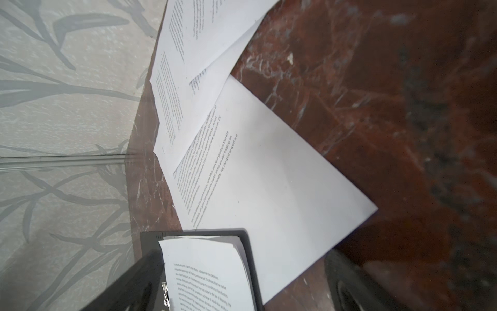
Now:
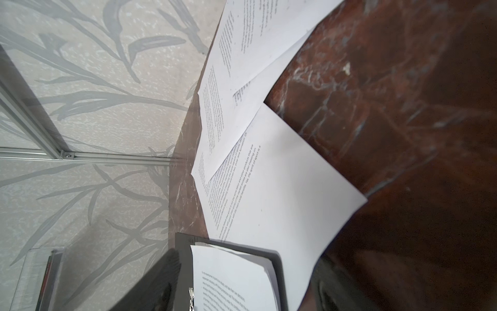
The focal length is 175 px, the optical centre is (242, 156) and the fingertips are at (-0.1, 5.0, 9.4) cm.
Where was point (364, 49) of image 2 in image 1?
[302, 42]
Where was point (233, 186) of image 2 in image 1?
[206, 173]
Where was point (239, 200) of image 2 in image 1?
[214, 187]
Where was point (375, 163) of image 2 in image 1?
[315, 139]
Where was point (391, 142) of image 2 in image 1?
[325, 122]
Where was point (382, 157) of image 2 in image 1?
[320, 134]
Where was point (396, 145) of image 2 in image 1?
[328, 123]
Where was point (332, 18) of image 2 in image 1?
[276, 10]
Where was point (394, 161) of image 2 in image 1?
[328, 137]
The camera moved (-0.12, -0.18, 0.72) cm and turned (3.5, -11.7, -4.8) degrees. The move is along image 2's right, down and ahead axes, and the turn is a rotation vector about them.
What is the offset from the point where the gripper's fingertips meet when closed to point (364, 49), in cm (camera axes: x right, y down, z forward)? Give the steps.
Same point in image 1: (302, 42)
Lens distortion: small
With the camera's turn undone = (302, 42) rotated by (-3.5, 11.7, 4.8) degrees = (352, 53)
Parallax in x = 352 - 364 = -12 px
Pixels from centre = 352 - 242 = 110 px
Depth = (focal length * move right - pixels from centre * move ahead) / parallax = (175 * (-0.12) - 110 * 0.72) / (-12) = (-21 - 79.2) / (-12) = -100.2 / (-12) = 8.3 cm
Right of the camera ~ 5.8 cm
Down from the camera ~ -4.8 cm
Offset = (right, down, depth) - fingertips = (5.8, -4.8, 8.3) - (-0.1, 5.0, 9.4) = (5.9, -9.8, -1.1) cm
Between the fingers? no
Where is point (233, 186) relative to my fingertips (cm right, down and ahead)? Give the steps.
Same point in image 1: (206, 173)
Lens distortion: small
With the camera's turn undone = (206, 173) rotated by (-3.5, 11.7, 4.8) degrees = (240, 182)
Parallax in x = 240 - 233 = 7 px, too small to triangulate
Estimated depth ~ 20.9 cm
Right of the camera ~ -1.0 cm
Down from the camera ~ 3.3 cm
Offset = (right, down, depth) - fingertips = (-1.0, 3.3, 20.9) - (-0.1, 5.0, 9.4) = (-0.9, -1.7, 11.5) cm
Between the fingers? no
